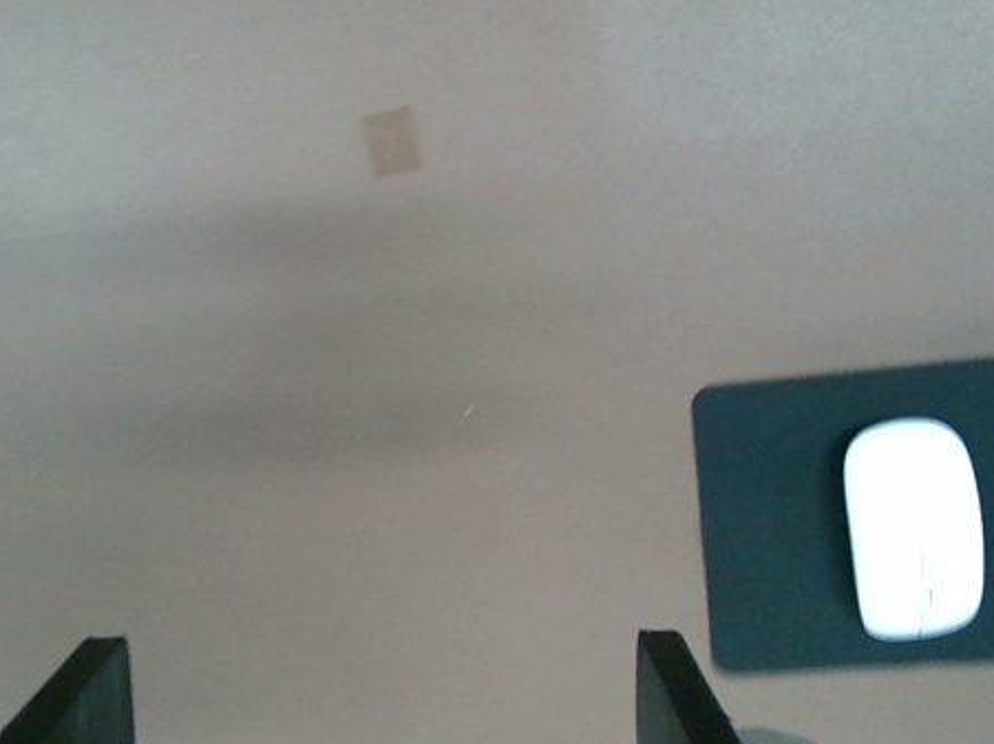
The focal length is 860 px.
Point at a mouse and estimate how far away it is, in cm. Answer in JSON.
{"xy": [917, 530], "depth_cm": 40.1}
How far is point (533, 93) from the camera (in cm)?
39.1
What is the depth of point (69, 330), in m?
0.444
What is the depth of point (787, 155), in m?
0.385
